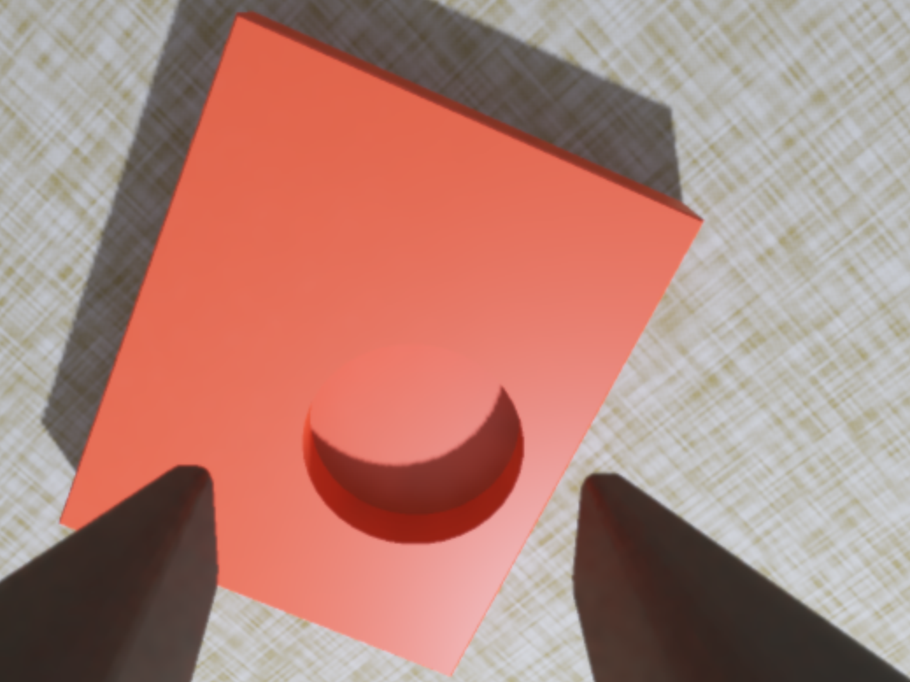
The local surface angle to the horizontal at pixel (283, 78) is 0 deg.
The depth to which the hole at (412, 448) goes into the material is 1.2cm.
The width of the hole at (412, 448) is 4.2cm.
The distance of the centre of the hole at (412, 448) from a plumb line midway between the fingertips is 2.0cm.
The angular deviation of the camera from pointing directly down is 20 deg.
